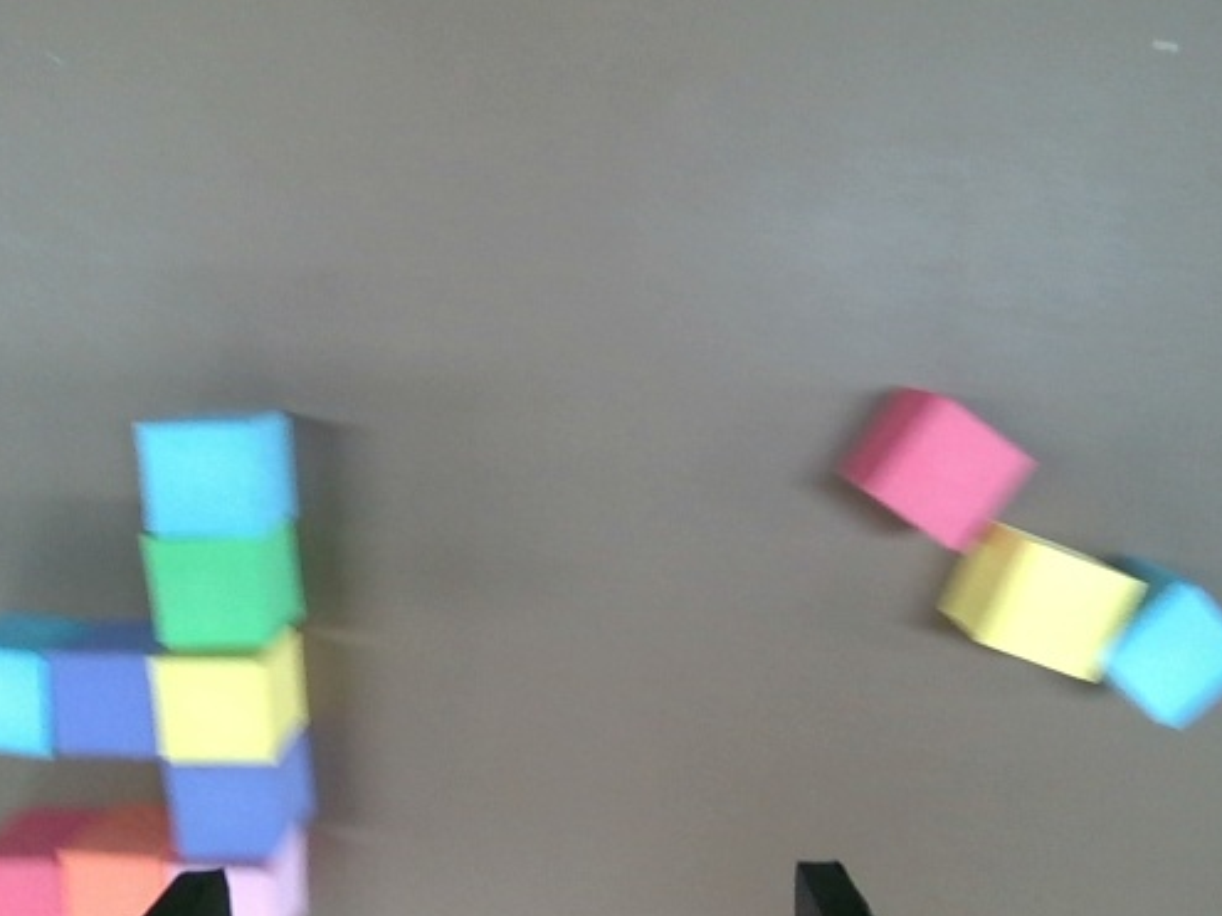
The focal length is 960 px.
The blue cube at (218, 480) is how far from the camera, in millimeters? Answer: Somewhere near 494 millimeters.
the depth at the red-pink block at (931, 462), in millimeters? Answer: Close to 486 millimeters.
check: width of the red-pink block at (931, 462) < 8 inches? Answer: yes
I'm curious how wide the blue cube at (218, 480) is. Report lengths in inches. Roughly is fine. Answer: Something like 3 inches.
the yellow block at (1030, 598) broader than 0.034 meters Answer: yes
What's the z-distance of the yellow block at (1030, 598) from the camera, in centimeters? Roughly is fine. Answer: Looks like 50 centimeters.
